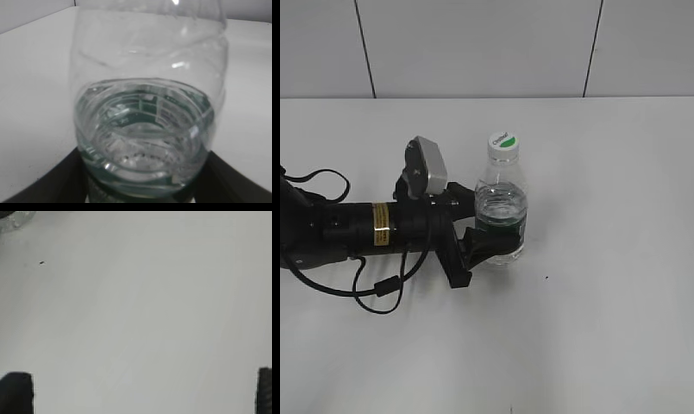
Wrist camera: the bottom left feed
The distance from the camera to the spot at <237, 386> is 14.9 inches.
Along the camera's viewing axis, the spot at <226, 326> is 15.8 inches out.
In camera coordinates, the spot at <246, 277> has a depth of 16.5 inches.
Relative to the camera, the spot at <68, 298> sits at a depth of 16.7 inches.
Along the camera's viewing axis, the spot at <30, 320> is 16.4 inches out.
